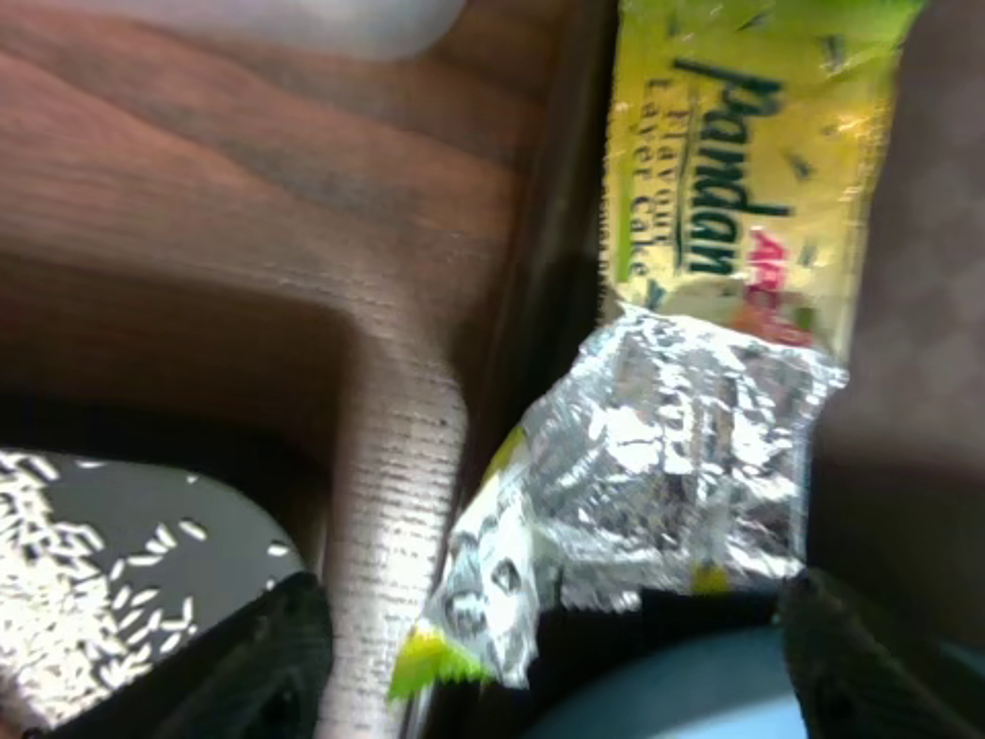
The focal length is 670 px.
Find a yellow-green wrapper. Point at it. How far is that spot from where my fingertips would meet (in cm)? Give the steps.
Where the fingertips would meet: at (544, 607), depth ≈ 9.5 cm
Yellow-green wrapper: at (754, 79), depth ≈ 11.4 cm
Ahead = object depth − fingertip depth = 11.4 − 9.5 = 1.9 cm
Right of the fingertips ≈ 3.6 cm
Down from the fingertips ≈ -8.4 cm
Distance = √(ahead² + right² + down²) = √(1.9² + 3.6² + (-8.4)²) = 9.3 cm
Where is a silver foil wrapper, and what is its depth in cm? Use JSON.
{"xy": [643, 491], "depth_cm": 13.8}
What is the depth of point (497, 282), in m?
0.146
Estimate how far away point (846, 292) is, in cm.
12.3
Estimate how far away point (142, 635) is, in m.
0.157
